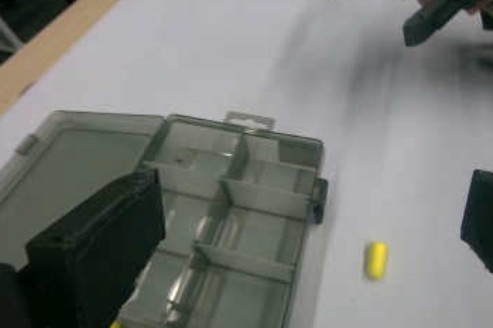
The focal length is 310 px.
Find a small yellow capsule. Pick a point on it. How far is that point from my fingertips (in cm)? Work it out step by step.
Where the fingertips would meet: pixel (311, 180), depth: about 11.4 cm
Small yellow capsule: pixel (377, 249), depth: about 21.8 cm
Ahead = object depth - fingertip depth = 21.8 - 11.4 = 10.4 cm
Right of the fingertips: about 5.6 cm
Down from the fingertips: about 5.6 cm
Distance = sqrt(ahead^2 + right^2 + down^2) = sqrt(10.4^2 + 5.6^2 + 5.6^2) = 13.1 cm
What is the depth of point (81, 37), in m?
0.385
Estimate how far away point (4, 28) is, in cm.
141.2
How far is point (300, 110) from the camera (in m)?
0.309
